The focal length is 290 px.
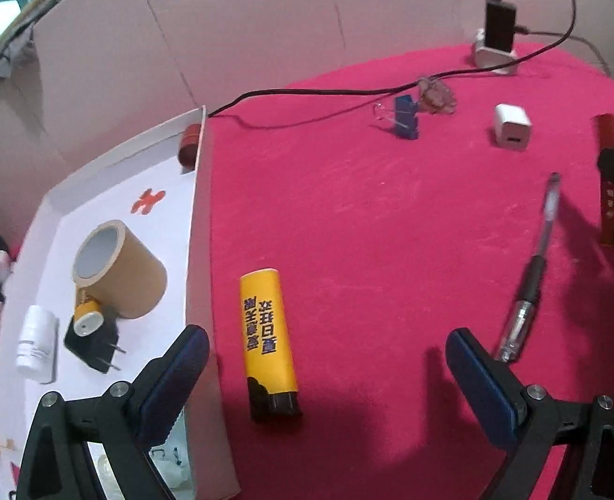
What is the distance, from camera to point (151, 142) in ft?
0.841

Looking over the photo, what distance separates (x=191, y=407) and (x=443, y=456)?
107mm

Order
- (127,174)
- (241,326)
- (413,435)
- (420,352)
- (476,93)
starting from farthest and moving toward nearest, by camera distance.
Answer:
(127,174), (476,93), (241,326), (420,352), (413,435)

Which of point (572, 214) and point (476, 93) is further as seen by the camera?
point (476, 93)

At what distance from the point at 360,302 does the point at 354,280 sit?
0.013 metres

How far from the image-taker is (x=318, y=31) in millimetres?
271

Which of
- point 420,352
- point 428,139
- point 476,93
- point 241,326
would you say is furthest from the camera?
point 476,93

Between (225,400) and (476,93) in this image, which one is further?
(476,93)

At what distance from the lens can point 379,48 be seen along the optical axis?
0.302 metres

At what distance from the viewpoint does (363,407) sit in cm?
11.3

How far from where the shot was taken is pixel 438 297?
5.19 inches

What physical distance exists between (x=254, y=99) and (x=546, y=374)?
37.2cm

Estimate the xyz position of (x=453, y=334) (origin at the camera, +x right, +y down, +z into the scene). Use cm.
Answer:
(5.6, 3.3, 9.8)

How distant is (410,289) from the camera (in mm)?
139

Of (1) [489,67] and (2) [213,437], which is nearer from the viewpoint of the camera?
(2) [213,437]

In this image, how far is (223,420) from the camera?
0.119 m

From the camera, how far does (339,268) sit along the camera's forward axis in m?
0.156

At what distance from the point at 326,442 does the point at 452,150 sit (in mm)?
204

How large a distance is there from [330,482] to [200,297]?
110 mm

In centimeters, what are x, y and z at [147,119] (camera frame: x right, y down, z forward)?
(-19.6, -15.7, 28.8)

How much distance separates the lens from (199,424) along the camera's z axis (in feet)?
0.316

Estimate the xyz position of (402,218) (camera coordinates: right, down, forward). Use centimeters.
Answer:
(5.6, -1.9, 16.4)

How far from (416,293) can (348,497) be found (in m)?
0.105
